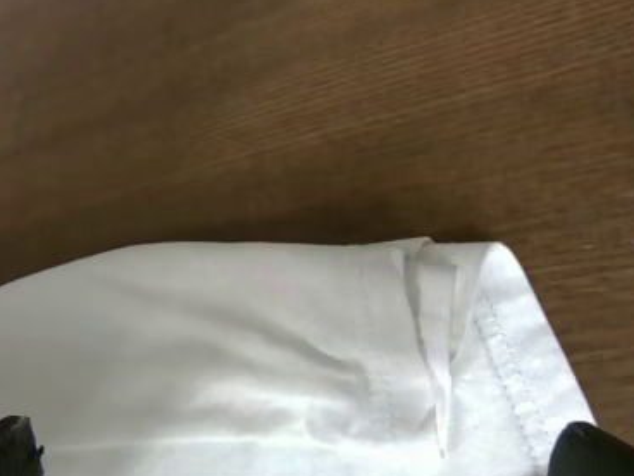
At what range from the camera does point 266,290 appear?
204mm

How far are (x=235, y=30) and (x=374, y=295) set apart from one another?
0.129 m

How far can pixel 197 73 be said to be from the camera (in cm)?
23.7

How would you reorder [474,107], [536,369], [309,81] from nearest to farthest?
1. [536,369]
2. [474,107]
3. [309,81]

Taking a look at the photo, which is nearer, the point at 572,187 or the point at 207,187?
the point at 572,187

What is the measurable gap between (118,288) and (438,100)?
0.474ft

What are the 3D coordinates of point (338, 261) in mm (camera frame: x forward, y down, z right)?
(195, 8, 7)

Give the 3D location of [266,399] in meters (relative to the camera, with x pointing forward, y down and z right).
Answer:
(0.198, 0.057, -0.018)

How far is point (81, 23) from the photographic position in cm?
26.7

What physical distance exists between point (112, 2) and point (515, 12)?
0.182m

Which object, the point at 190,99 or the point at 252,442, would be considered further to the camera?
the point at 190,99

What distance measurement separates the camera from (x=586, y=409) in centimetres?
16.6

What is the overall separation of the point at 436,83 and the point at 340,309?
0.286 feet

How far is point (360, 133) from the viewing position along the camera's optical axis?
0.678ft

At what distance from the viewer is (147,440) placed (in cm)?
20.9

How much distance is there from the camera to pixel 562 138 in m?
0.184

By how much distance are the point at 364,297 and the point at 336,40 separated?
3.98 inches

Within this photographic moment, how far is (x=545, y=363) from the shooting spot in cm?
17.1

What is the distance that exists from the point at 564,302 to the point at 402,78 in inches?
3.77

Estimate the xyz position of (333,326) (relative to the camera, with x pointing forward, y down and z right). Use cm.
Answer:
(19.4, 3.1, 0.5)

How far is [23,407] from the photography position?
0.758 ft

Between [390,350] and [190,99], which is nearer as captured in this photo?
[390,350]

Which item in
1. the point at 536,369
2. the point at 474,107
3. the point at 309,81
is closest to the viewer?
the point at 536,369
